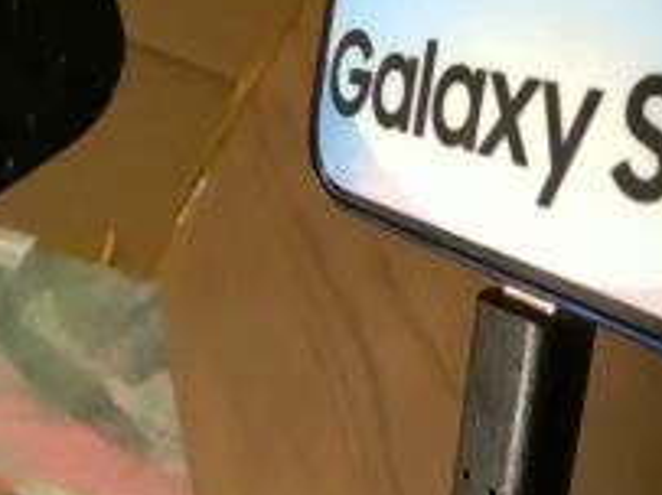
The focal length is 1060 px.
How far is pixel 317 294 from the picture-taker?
0.679m

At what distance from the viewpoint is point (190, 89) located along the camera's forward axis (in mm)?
867

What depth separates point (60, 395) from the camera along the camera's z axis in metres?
1.053

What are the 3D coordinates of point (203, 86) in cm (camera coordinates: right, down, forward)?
(-9.8, -13.0, 86.6)

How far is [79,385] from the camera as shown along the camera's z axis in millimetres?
1053

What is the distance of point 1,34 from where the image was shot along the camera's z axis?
200mm

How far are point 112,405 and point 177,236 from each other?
23.7 centimetres

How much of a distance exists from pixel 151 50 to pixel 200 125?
0.078 meters

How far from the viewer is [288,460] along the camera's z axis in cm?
65.6

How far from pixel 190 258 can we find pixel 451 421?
41.5 cm

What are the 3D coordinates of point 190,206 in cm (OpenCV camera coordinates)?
(-11.5, -3.5, 92.6)

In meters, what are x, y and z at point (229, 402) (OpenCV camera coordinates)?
(-0.067, 0.107, 0.754)

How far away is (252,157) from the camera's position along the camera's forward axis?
2.746 ft

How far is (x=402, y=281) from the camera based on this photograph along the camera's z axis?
0.596 m

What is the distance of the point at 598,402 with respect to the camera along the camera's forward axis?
0.435 meters
